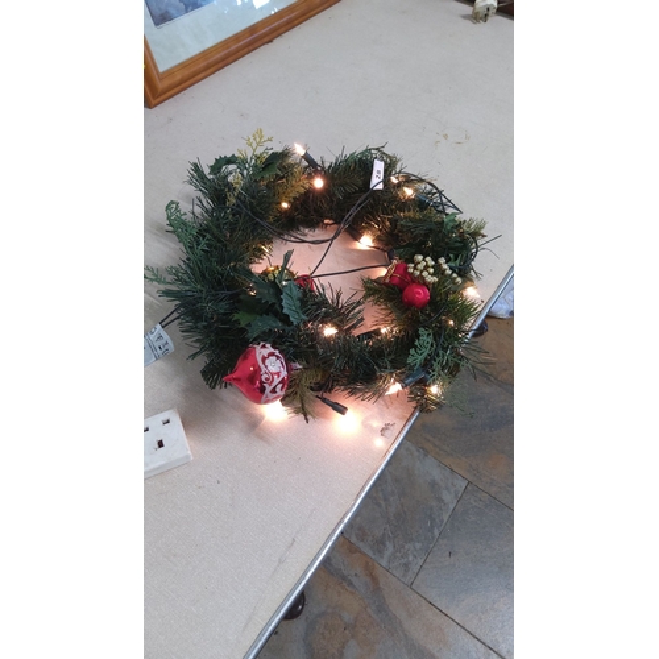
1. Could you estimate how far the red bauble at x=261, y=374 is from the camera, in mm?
Its depth is about 732mm.
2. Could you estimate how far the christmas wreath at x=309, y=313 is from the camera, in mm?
Its depth is about 791mm.
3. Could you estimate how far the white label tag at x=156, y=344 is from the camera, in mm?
Its depth is about 825mm.
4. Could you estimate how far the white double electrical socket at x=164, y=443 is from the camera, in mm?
Its depth is about 775mm.
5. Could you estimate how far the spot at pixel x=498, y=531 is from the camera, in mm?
Its depth is about 1162mm.
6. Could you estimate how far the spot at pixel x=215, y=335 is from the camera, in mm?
Its depth is about 802mm.
